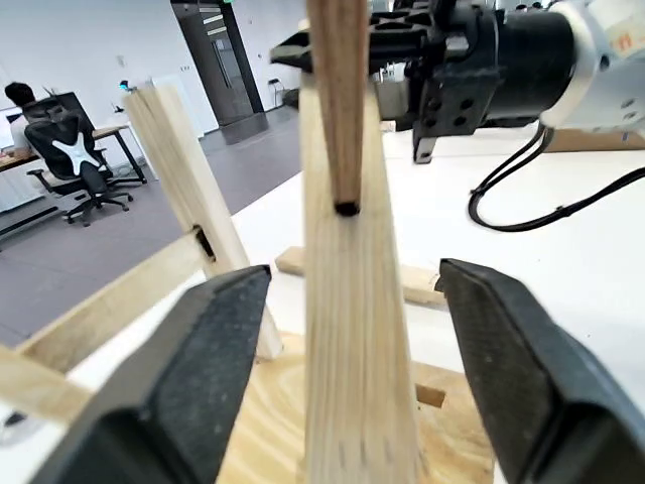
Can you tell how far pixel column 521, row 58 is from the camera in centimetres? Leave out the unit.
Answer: 15.1
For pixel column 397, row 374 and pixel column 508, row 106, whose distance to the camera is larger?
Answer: pixel column 508, row 106
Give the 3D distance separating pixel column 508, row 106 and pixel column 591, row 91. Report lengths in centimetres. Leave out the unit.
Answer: 4.1
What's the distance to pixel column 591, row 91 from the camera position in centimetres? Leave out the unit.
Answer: 15.7
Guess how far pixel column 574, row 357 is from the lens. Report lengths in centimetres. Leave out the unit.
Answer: 5.4
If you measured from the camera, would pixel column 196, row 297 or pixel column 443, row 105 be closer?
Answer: pixel column 196, row 297
